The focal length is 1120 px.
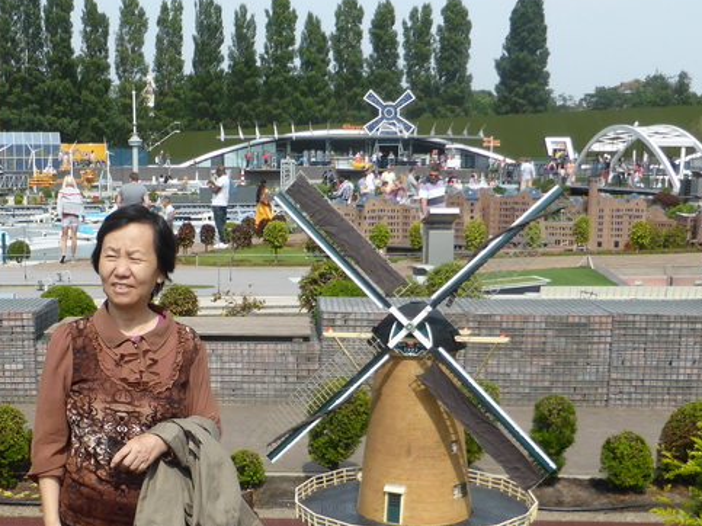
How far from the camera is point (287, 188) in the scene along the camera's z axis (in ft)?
22.4

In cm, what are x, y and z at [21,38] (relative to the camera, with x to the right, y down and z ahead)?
(-2300, -1562, 7777)

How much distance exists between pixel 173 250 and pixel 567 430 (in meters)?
7.28

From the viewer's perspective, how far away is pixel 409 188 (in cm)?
4435

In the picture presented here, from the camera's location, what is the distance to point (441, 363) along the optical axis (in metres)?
6.07

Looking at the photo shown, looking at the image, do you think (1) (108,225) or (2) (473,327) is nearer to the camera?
(1) (108,225)

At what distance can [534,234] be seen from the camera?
11.6m

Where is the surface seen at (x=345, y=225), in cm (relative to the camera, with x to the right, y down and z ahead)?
(-4, -21, 669)

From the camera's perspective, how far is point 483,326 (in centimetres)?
1456

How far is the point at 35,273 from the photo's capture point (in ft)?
90.5

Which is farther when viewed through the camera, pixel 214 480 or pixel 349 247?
pixel 349 247

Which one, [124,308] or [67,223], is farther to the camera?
[67,223]

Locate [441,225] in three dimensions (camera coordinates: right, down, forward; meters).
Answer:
(2.09, -0.84, 26.85)

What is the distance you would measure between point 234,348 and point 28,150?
6009cm

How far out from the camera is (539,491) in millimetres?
11578

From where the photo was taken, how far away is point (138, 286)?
17.5ft

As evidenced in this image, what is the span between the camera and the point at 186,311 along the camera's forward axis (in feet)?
59.1

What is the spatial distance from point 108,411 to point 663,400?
35.8 feet

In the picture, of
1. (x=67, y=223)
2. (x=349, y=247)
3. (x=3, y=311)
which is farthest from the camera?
(x=67, y=223)

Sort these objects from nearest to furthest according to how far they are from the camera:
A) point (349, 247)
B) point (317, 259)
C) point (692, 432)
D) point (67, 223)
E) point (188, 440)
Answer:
point (188, 440), point (349, 247), point (692, 432), point (317, 259), point (67, 223)

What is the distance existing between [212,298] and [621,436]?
11.4 meters

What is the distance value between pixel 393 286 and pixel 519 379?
849 cm

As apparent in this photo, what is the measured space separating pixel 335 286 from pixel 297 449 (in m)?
4.64
